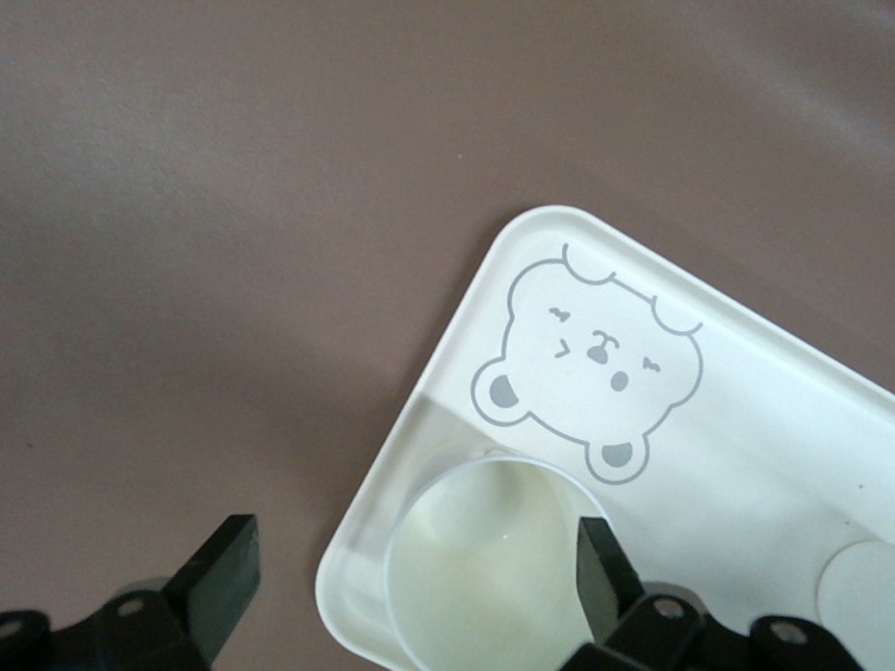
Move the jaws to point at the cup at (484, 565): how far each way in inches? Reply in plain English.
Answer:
1.0 in right and 1.7 in down should do it.
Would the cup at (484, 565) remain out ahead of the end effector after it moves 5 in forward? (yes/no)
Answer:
No
